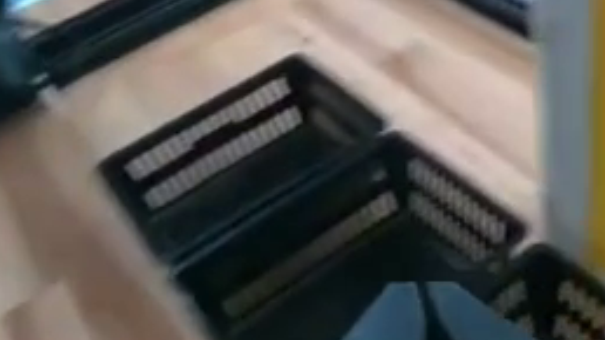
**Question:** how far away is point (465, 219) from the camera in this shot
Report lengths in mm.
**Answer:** 407 millimeters.

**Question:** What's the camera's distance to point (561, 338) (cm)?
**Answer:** 36.0 centimeters.

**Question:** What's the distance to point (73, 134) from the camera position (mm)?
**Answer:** 613 millimeters.

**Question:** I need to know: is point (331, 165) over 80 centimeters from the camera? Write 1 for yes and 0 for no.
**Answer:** 0

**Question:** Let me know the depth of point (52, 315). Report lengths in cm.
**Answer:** 47.7 centimeters.

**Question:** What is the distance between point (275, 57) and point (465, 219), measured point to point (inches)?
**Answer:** 10.6 inches.

